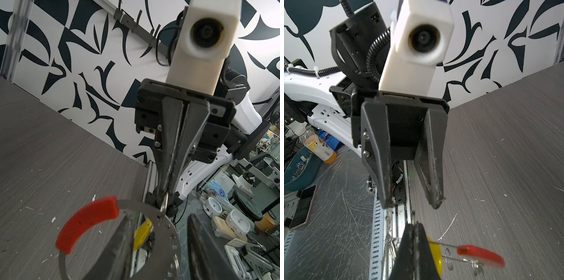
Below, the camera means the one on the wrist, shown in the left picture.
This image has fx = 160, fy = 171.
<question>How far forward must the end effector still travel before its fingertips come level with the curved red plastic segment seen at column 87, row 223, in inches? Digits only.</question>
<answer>0.8</answer>
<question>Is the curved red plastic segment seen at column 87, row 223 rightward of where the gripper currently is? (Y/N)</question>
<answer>N</answer>
